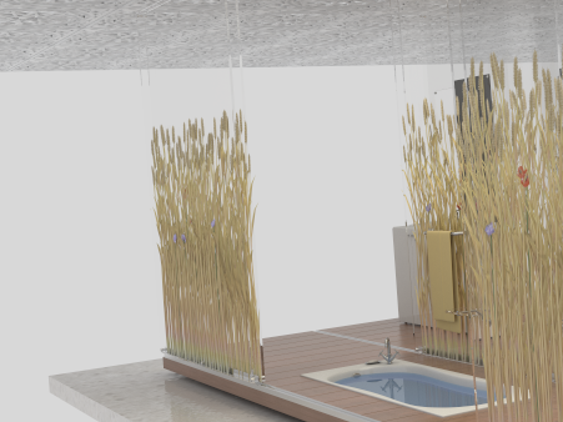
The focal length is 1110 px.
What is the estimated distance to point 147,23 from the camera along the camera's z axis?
8.34 m

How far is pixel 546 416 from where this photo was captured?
4.28m

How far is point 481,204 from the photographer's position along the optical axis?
457 cm

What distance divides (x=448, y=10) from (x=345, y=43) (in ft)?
27.4

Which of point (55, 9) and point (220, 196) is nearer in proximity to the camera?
point (220, 196)

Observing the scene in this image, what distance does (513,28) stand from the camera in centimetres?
426

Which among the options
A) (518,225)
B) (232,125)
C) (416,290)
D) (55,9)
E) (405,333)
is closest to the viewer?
(518,225)

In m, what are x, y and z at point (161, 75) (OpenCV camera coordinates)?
(-0.86, -0.98, 8.15)

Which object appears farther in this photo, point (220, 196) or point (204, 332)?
point (204, 332)

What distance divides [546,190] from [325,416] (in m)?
2.45

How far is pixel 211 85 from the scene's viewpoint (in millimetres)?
7260

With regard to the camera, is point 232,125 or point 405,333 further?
point 405,333

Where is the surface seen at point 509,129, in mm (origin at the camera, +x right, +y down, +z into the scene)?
(907, -325, 4335)

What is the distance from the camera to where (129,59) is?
13300mm

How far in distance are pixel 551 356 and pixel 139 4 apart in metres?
6.00

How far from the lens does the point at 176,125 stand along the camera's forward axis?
26.0ft

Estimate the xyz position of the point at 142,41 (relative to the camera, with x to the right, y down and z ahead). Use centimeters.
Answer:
(-104, -128, 848)

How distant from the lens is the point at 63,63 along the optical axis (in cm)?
1328

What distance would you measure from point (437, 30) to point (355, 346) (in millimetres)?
2475

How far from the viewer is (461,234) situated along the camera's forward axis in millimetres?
6911

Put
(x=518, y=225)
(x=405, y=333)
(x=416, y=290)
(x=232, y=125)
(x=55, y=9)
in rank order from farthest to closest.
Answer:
(x=55, y=9), (x=405, y=333), (x=416, y=290), (x=232, y=125), (x=518, y=225)

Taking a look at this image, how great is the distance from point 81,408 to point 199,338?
3.49 ft

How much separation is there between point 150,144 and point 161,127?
310 mm
